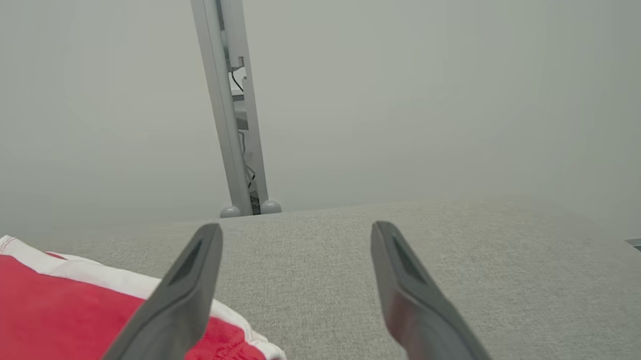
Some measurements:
From the camera's point of view, is the surface at (494, 59) or the surface at (333, 268) farther away?
Answer:
the surface at (494, 59)
Please report the distance between the lens and the surface at (260, 145).
Answer:
26.2 inches
I need to know which of the surface at (255, 201) and the surface at (468, 220) is farther from the camera.
Answer:
the surface at (255, 201)
Does the camera see the surface at (620, 18) from a shorter distance than the surface at (131, 257)?
Answer:
no
